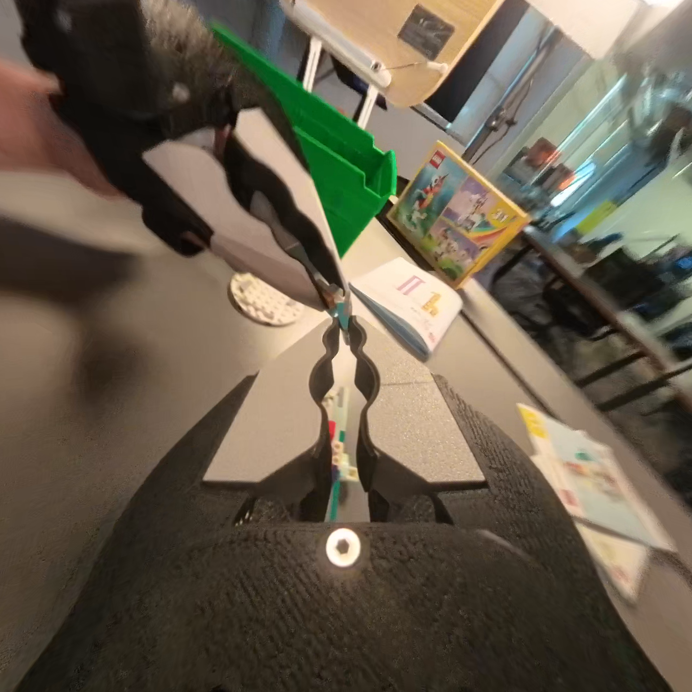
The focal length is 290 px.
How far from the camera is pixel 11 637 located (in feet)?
0.32

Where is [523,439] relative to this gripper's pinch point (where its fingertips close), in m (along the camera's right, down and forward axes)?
(0.201, 0.119, 0.174)

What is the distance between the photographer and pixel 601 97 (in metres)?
4.41

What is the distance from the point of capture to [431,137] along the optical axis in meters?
3.69

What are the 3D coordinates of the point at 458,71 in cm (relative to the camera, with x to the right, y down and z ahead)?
(65.0, -158.4, 167.6)

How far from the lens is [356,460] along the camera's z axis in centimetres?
20.2

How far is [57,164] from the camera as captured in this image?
153mm

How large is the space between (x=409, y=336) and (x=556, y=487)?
0.705 ft

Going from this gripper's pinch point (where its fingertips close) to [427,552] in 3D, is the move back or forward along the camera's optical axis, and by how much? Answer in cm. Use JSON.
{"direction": "back", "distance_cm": 10.4}

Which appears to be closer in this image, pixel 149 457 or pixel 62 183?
pixel 149 457

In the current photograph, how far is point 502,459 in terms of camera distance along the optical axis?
0.226ft

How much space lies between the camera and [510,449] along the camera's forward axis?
0.07m

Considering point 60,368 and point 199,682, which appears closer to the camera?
point 199,682

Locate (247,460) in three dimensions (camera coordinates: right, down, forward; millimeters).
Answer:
(-23, 27, 69)

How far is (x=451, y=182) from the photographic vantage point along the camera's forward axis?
46.3 centimetres

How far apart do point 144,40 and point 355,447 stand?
0.785 feet

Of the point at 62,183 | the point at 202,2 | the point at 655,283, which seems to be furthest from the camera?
the point at 655,283

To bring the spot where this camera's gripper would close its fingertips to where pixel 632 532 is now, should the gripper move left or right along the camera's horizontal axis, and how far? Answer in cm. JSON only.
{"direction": "right", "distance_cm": 30.6}

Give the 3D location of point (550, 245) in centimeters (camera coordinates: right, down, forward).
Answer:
(158.3, -77.7, 224.6)

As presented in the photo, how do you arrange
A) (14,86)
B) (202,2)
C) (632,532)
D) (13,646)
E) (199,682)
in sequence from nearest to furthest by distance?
(199,682) → (13,646) → (14,86) → (632,532) → (202,2)

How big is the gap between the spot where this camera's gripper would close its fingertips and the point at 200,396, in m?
0.10

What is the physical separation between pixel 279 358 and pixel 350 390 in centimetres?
14.2

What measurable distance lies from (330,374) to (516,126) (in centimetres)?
554.1

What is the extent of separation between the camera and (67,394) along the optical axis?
144 mm

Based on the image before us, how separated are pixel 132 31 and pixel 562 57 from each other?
18.375 feet

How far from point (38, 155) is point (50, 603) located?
203 mm

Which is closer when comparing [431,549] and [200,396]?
[431,549]
